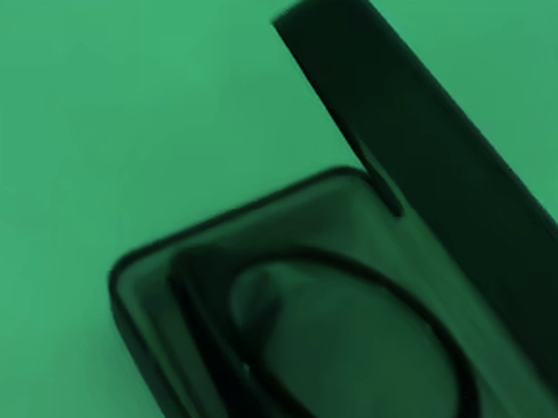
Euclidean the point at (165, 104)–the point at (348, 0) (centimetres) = 9.5
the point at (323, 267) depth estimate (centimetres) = 25.8
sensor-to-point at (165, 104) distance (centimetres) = 28.8
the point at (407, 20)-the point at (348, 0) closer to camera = point at (348, 0)
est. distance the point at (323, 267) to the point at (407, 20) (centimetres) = 8.8
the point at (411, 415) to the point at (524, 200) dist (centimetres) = 7.1
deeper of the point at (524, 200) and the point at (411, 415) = point at (411, 415)
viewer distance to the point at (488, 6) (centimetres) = 31.8
